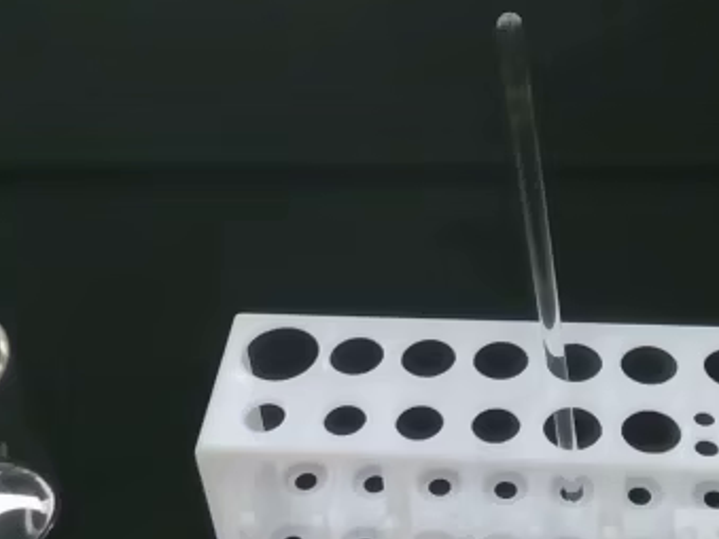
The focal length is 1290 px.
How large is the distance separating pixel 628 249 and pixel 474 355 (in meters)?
0.19

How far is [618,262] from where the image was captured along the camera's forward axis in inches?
26.03

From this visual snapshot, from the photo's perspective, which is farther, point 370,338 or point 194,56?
point 194,56

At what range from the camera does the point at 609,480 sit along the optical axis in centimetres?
46.9

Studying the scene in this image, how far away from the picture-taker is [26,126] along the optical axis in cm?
79.3

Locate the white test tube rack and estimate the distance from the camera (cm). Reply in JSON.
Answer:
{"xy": [510, 495], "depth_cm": 48.4}

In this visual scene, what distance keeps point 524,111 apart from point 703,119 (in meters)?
0.36

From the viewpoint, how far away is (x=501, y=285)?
2.154ft

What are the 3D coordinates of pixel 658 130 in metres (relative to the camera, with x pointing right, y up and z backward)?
(0.172, 0.080, -0.735)

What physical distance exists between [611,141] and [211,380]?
270mm

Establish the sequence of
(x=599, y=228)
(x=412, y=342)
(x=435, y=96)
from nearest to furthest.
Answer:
(x=412, y=342) < (x=599, y=228) < (x=435, y=96)

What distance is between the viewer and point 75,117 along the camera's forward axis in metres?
0.80

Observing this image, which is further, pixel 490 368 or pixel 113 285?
pixel 113 285

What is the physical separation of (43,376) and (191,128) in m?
0.20

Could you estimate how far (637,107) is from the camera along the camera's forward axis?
753 mm

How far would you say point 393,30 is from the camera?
2.743 ft

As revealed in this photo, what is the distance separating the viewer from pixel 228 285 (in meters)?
0.68

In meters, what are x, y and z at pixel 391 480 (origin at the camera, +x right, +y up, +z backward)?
(0.012, -0.078, -0.488)
